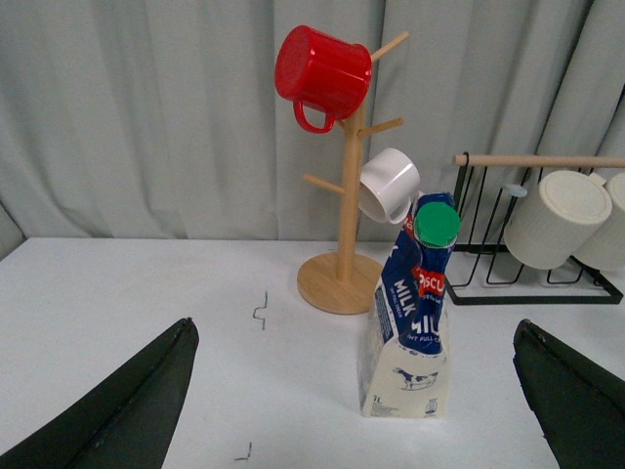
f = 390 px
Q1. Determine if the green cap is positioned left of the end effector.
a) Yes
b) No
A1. b)

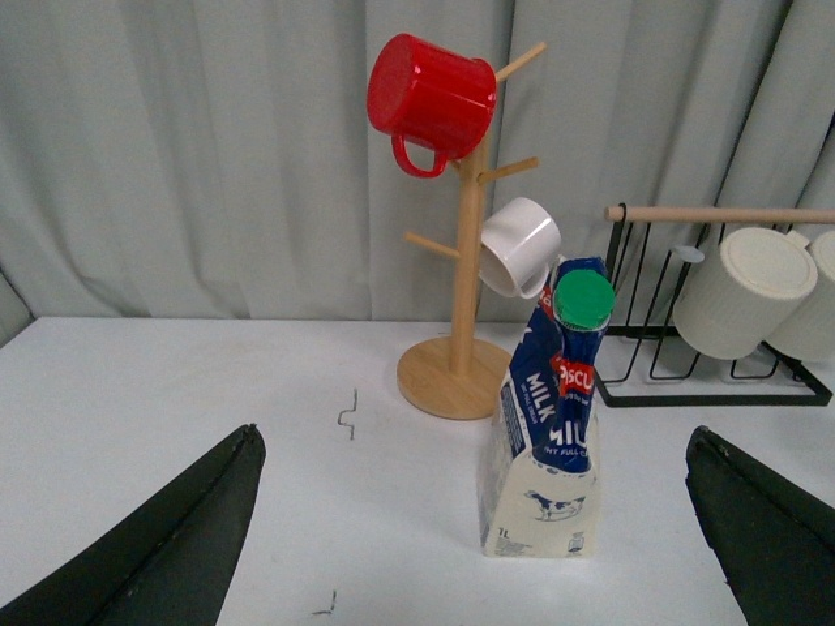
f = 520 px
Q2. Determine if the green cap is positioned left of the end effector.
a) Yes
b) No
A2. b)

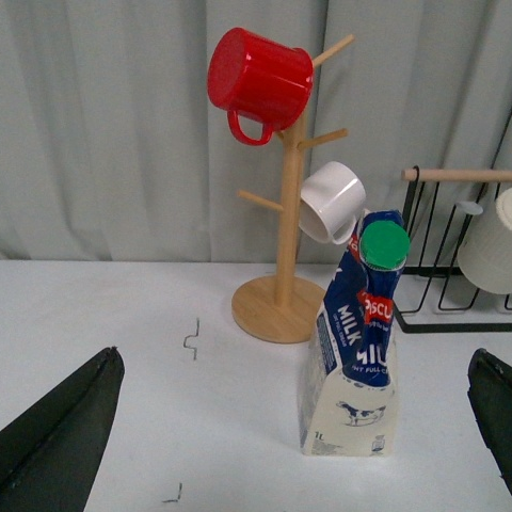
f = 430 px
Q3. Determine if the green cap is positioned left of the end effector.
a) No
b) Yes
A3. a)

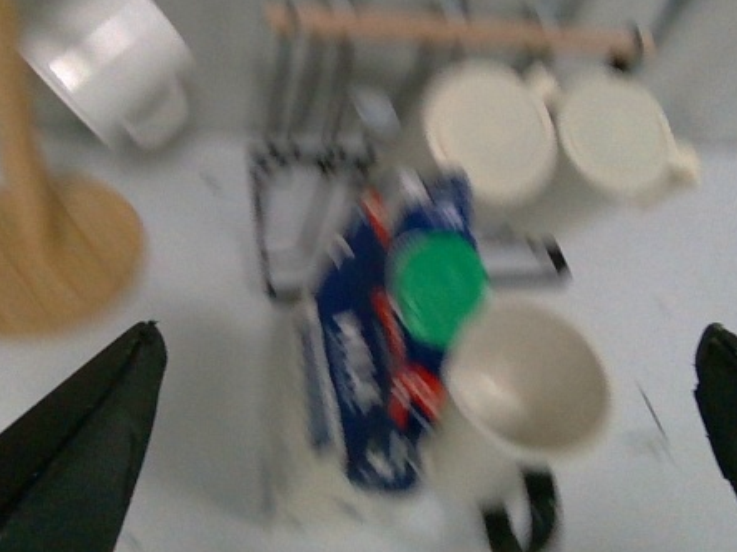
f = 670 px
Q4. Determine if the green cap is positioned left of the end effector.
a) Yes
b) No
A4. b)

